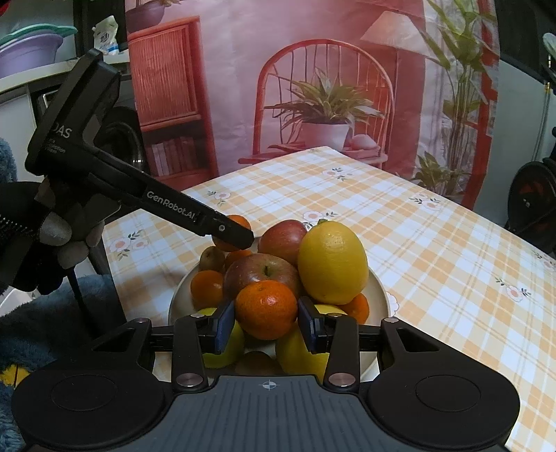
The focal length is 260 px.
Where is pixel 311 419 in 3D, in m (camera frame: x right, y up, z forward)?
(0.009, -0.037, 0.044)

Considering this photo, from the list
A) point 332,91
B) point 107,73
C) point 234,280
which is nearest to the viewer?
point 107,73

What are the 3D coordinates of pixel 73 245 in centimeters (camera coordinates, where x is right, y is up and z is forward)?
(-13.9, -0.1, 14.8)

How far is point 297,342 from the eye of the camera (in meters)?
0.16

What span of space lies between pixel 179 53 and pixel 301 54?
12.51 inches

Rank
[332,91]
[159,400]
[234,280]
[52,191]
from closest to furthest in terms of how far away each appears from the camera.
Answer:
[159,400] → [52,191] → [234,280] → [332,91]

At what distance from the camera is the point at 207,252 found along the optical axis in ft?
0.86

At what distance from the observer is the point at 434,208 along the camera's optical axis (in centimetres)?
39.1

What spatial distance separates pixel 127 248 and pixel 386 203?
16.57 inches

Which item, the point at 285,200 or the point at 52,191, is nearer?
the point at 52,191

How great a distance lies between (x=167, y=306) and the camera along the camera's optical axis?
0.26 meters

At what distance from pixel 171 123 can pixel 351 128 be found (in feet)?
1.68

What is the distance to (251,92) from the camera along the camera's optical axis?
602 mm

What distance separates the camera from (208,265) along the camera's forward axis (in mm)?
254

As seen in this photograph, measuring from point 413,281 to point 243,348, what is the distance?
203mm

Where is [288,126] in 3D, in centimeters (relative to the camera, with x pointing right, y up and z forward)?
(6.0, 32.4, 67.0)

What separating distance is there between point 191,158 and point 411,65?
71.6cm

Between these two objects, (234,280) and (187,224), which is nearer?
(187,224)

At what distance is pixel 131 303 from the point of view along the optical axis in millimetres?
259

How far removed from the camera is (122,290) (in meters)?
0.27

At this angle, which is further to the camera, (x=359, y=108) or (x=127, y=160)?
(x=127, y=160)

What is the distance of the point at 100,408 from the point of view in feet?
0.13

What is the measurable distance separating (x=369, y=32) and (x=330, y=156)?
1.305ft
